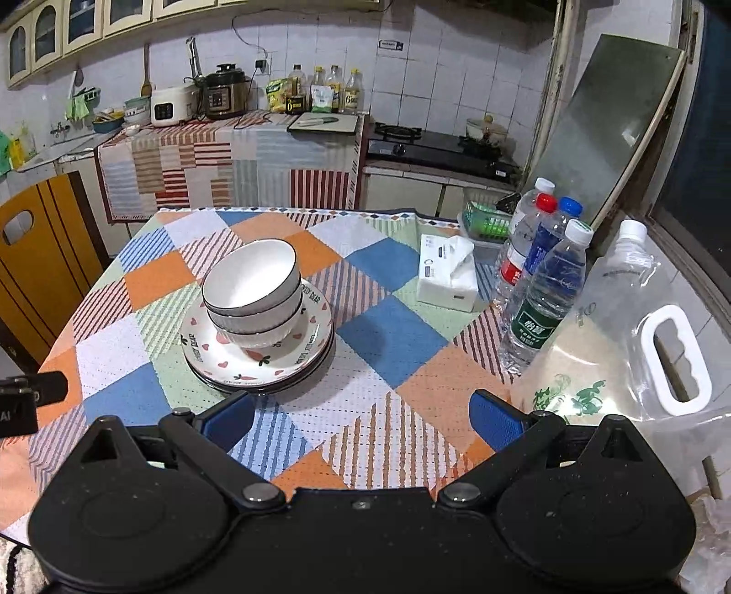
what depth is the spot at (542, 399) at About 0.286 metres.
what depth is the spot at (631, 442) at About 0.065 metres.
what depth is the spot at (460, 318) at About 0.517 metres.
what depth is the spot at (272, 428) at About 0.366 metres.
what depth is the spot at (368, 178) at About 1.365 metres.
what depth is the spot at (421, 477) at About 0.335 metres.
